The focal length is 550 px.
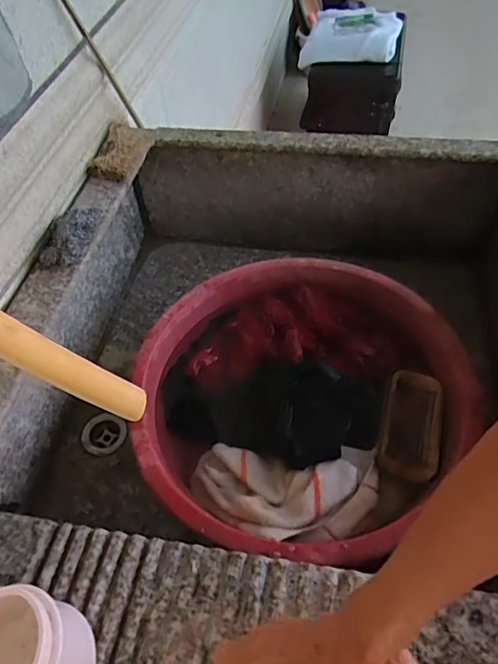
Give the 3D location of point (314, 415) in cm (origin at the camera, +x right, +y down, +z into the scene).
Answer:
(7.4, 9.2, 64.0)

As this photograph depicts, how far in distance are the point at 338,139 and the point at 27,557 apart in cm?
61.7

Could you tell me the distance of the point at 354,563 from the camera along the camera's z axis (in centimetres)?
51.2

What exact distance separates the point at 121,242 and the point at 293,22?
1.571 metres

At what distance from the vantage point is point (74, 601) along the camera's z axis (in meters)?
0.502

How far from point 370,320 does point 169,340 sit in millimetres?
251

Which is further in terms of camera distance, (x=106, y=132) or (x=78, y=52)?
(x=106, y=132)

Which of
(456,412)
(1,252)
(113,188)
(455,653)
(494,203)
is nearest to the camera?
(455,653)

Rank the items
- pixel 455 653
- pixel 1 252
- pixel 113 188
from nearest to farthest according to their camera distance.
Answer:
pixel 455 653
pixel 1 252
pixel 113 188

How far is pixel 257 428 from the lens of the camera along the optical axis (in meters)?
0.657

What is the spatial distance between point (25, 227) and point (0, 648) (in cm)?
40.3

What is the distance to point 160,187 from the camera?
85.8 centimetres

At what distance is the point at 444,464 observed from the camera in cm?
60.2

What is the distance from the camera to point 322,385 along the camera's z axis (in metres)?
0.655

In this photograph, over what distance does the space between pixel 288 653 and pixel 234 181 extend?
627mm

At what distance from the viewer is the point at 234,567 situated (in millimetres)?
493

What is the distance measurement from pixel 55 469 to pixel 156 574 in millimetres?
262

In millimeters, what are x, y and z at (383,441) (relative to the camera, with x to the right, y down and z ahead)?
(142, 115, 606)

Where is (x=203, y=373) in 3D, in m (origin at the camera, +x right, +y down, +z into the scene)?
(-0.056, 0.048, 0.670)

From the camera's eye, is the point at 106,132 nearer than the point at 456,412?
No

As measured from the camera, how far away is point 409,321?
0.684 m

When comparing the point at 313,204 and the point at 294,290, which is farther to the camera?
the point at 313,204

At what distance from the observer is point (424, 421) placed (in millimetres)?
633
